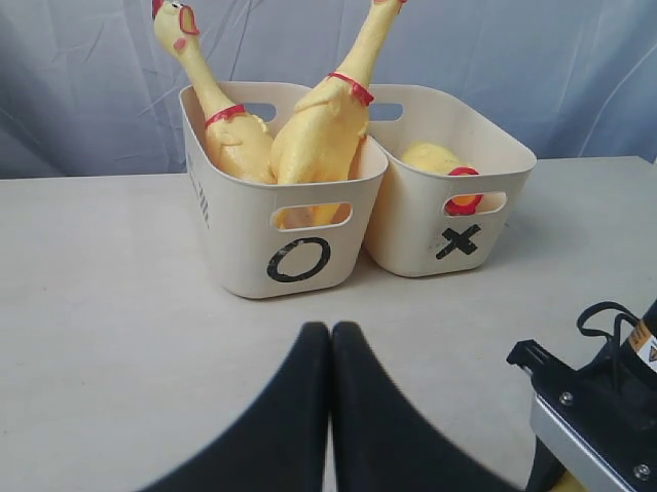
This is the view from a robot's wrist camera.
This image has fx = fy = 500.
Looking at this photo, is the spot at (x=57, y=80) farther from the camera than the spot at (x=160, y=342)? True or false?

True

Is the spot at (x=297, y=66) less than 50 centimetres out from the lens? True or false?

False

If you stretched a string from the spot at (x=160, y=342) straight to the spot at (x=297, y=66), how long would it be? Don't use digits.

Fifty-one centimetres

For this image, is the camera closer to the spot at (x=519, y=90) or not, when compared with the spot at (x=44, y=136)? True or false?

False

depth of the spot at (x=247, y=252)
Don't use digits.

Forty-seven centimetres

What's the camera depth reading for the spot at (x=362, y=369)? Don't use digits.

Nine centimetres

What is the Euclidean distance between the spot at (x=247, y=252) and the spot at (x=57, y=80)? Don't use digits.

Forty-eight centimetres

